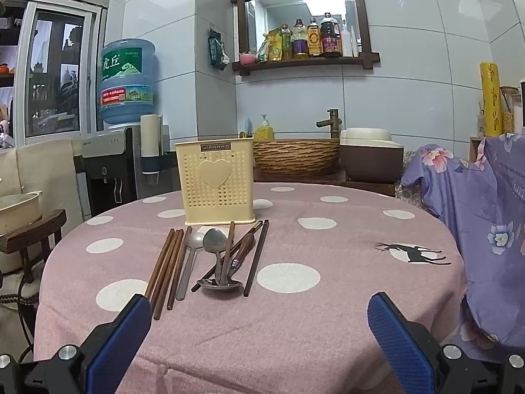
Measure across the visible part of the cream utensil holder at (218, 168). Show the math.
Physical span: about 13.0 cm
Edge pixels: (180, 183), (252, 180)
Span in the image = sqrt((252 - 180)^2 + (183 - 180)^2) = 72 px
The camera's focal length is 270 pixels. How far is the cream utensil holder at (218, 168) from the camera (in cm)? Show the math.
Distance = focal length * physical span / span in the image = 270 * 13.0 / 72 = 48.8 cm
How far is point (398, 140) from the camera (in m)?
1.175
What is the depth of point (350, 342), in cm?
18.8
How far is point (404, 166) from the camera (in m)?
0.850
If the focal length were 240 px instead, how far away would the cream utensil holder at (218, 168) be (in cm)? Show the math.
Distance = focal length * physical span / span in the image = 240 * 13.0 / 72 = 43.3 cm
